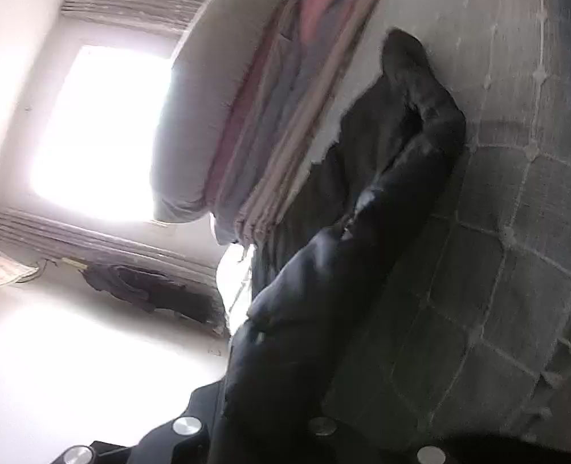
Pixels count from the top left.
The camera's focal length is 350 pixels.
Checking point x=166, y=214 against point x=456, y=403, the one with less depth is point x=456, y=403.
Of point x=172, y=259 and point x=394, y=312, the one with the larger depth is point x=172, y=259.
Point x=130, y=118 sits 254.5 cm from the camera.
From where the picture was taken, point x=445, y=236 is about 27.7 cm away.
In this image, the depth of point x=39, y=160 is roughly 240.9 cm.
